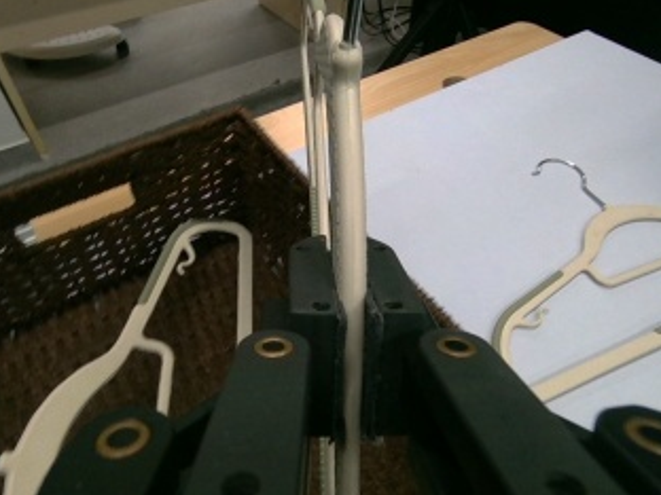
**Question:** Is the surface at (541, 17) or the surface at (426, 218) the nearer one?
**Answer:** surface at (426, 218)

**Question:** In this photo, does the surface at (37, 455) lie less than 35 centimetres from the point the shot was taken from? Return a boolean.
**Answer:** True

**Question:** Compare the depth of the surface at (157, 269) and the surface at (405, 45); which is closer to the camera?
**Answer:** surface at (157, 269)

